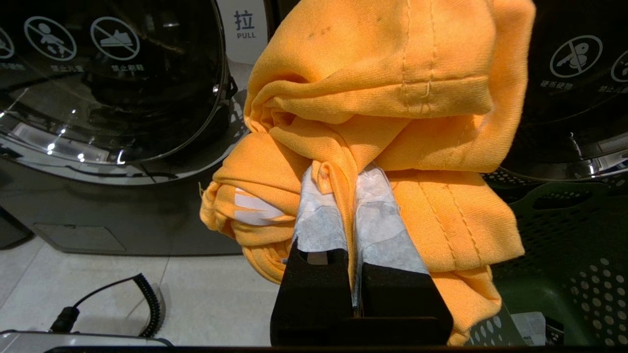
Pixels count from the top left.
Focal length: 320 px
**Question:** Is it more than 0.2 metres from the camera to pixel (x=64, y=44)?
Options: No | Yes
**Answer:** Yes

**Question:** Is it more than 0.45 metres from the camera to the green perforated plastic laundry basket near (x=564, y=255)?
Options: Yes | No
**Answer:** Yes

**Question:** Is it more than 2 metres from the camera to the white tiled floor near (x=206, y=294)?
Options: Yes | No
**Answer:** No

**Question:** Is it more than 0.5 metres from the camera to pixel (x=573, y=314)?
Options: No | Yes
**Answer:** Yes

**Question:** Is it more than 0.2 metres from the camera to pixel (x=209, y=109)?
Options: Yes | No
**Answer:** Yes

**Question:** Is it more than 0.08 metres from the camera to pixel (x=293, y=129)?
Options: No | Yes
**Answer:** Yes

